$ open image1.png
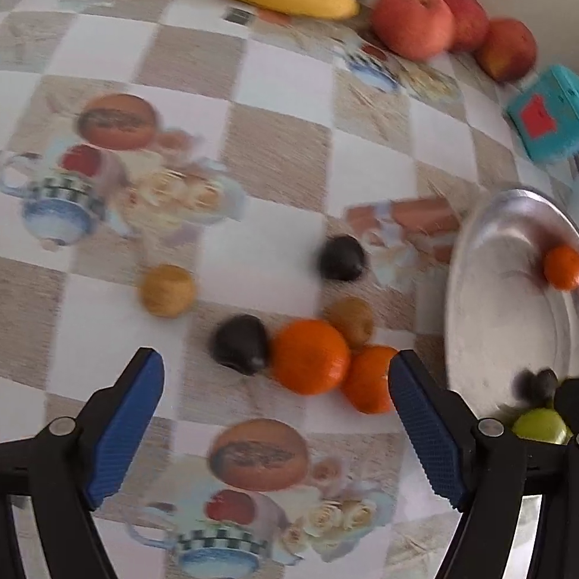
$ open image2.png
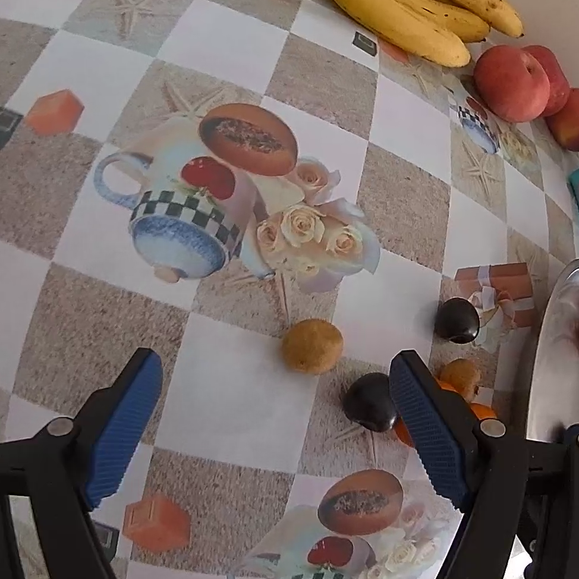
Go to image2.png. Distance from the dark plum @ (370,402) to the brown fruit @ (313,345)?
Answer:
Somewhere around 4.0 cm.
